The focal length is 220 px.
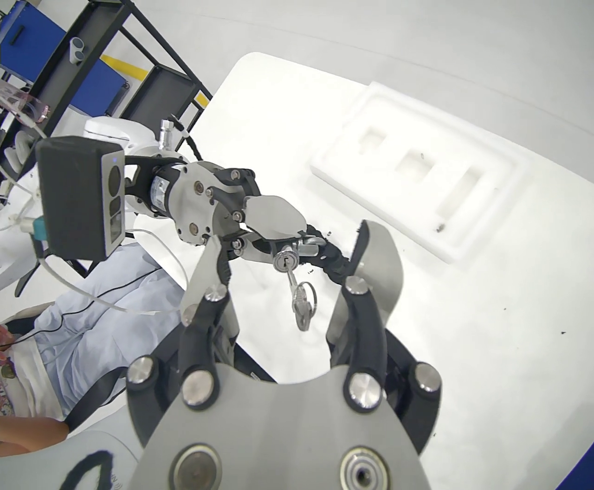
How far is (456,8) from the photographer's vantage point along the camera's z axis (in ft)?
3.439

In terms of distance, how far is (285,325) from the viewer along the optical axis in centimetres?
43.0

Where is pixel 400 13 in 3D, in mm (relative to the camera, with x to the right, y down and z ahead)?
(642, -1281, 1157)

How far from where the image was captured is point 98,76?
1.570 meters

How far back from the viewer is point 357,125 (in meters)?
0.420

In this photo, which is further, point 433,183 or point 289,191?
point 289,191

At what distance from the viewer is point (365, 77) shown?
3.818 ft

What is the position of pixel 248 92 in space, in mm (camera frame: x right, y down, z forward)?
(-104, -373, 561)

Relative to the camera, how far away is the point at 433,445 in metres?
0.322

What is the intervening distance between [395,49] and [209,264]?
157.7cm

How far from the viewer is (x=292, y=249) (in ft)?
0.541

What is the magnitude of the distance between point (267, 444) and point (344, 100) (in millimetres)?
560

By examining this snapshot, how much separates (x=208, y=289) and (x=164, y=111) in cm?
119.1

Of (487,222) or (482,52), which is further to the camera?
(482,52)

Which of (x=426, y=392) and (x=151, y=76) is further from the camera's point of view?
(x=151, y=76)

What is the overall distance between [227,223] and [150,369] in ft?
0.485

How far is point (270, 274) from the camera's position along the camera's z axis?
45.7cm

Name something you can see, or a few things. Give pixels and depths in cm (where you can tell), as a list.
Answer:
- foam tray [417, 214]: 36.3 cm
- key ring [308, 293]
